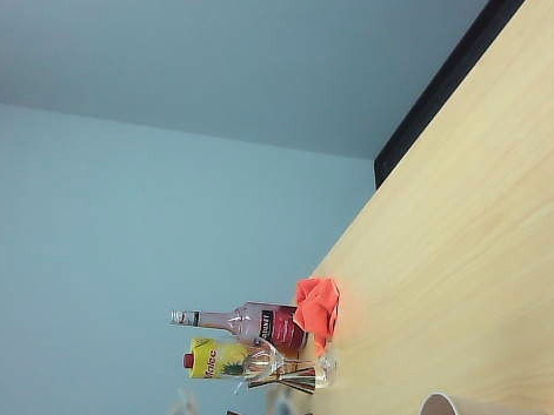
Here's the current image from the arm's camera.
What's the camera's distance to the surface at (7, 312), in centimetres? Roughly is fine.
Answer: 205 cm
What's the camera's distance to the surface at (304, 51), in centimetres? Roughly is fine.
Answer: 208 cm
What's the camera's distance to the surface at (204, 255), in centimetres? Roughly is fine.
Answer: 233 cm
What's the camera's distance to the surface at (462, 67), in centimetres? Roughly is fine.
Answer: 206 cm
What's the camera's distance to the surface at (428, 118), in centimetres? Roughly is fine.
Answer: 232 cm
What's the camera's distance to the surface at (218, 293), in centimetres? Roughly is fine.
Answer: 227 cm
